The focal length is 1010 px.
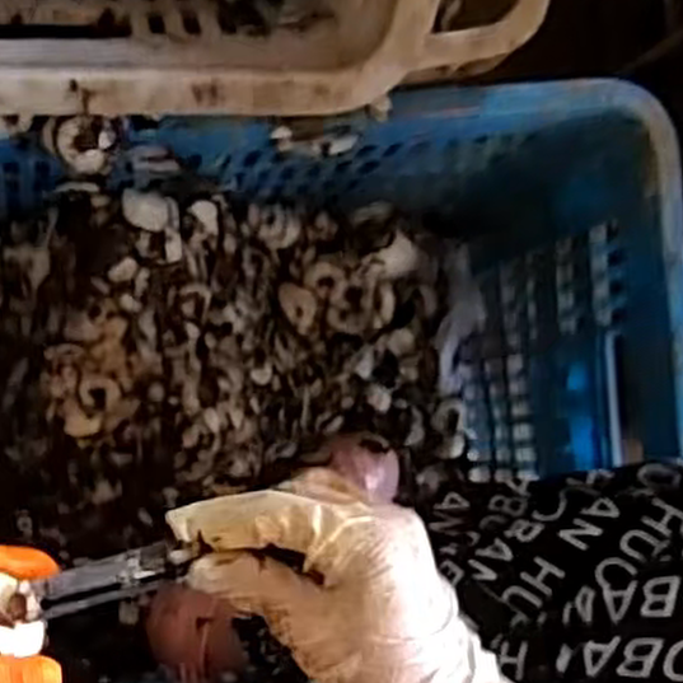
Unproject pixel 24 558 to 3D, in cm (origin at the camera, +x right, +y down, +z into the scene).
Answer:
(-12.0, 8.2, 36.6)

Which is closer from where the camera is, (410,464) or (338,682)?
(338,682)

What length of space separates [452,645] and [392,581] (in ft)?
0.120

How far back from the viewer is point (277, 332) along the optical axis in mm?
686

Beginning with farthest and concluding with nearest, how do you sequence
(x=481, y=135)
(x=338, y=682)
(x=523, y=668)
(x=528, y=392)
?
(x=528, y=392) → (x=481, y=135) → (x=523, y=668) → (x=338, y=682)

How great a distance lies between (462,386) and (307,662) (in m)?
0.456

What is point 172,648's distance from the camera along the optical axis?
0.626 metres

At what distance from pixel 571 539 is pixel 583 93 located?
24.1 centimetres

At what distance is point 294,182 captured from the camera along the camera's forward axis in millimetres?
641

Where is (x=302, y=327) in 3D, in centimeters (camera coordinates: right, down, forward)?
(-2.8, -0.9, 70.4)

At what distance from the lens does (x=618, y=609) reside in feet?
1.466

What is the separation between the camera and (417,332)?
78.3 centimetres

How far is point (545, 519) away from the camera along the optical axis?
1.670 ft

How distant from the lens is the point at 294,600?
37.3cm

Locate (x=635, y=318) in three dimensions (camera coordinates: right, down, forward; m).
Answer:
(0.162, -0.010, 0.598)

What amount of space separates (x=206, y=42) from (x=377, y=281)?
29.4 cm

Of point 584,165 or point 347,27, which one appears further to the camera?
point 584,165

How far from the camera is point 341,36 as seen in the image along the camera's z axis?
49.3 cm

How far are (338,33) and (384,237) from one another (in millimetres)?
255

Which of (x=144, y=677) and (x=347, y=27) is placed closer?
(x=347, y=27)

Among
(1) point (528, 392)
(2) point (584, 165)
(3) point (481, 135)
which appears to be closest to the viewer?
(3) point (481, 135)

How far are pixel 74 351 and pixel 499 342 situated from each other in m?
0.317

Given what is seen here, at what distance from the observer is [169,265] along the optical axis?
61.8 cm
